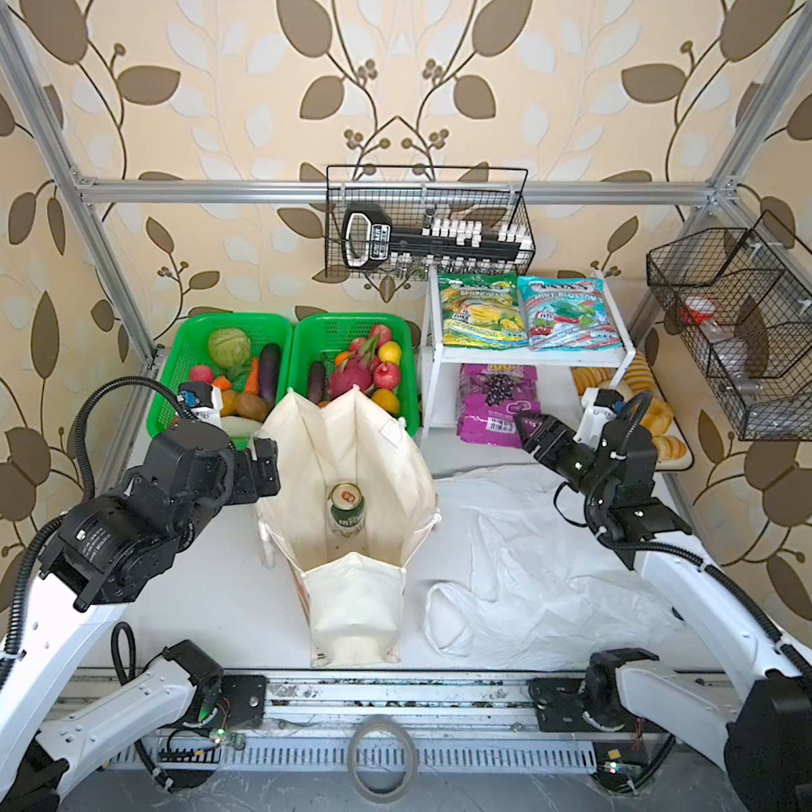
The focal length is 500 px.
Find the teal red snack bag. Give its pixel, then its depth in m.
(561, 313), 0.778 m
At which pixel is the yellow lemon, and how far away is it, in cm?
(389, 351), 112.5 cm
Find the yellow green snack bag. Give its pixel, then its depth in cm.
(478, 309), 78.1 cm
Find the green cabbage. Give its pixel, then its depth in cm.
(230, 346), 112.9 cm
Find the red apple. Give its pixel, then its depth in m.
(387, 375), 1.078 m
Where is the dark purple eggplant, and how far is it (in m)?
(271, 356), 1.164 m
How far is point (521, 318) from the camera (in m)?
0.788
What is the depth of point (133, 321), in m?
1.173
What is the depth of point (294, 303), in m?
1.155
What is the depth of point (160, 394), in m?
0.541
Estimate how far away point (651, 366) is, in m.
1.163
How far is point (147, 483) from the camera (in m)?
0.443
